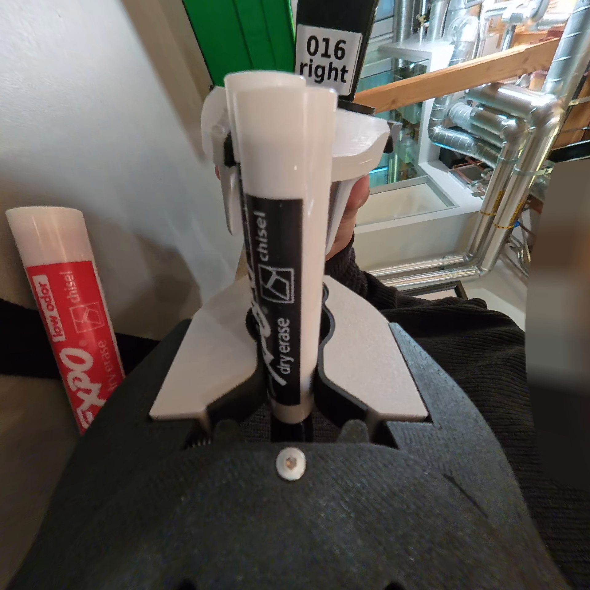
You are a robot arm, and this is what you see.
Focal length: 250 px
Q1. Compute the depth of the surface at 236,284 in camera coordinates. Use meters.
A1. Around 0.12 m.

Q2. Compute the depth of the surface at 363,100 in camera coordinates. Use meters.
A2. Around 2.29 m.

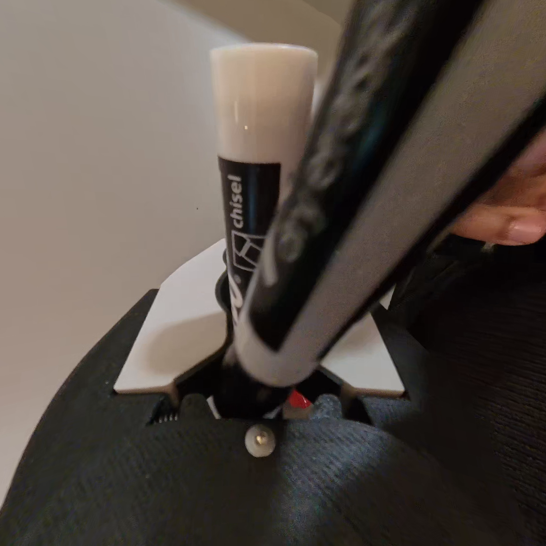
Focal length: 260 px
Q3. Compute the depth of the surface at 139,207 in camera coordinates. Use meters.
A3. Around 0.17 m.

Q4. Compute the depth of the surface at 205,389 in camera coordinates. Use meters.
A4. Around 0.07 m.

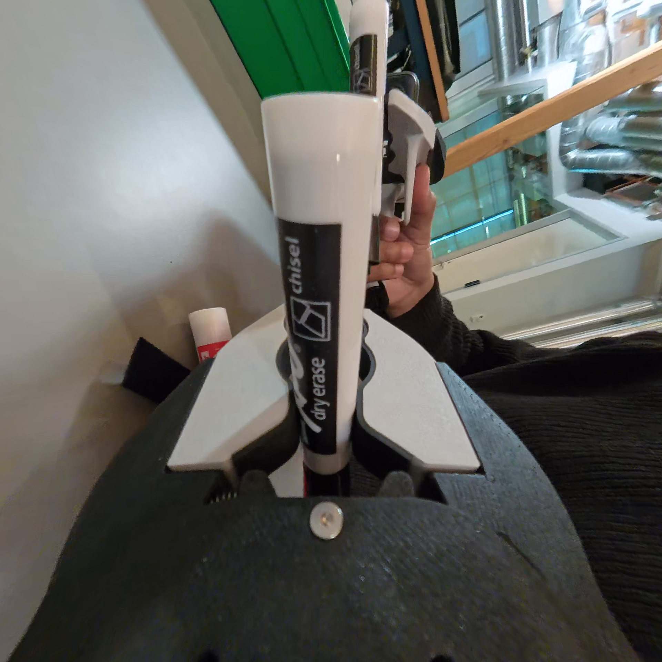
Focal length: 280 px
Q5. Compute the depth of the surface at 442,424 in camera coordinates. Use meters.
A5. Around 0.07 m.

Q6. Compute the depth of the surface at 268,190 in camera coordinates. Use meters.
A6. Around 0.28 m.

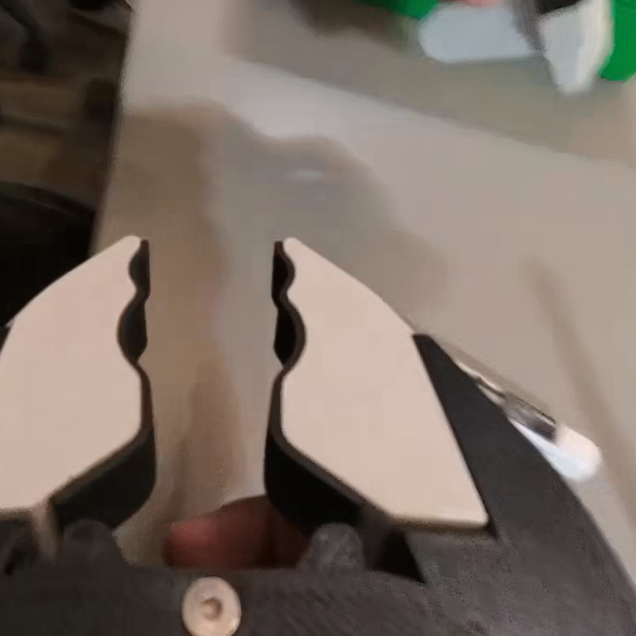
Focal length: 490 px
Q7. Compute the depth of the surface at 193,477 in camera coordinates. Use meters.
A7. Around 0.18 m.

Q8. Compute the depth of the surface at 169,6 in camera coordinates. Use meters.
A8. Around 0.26 m.

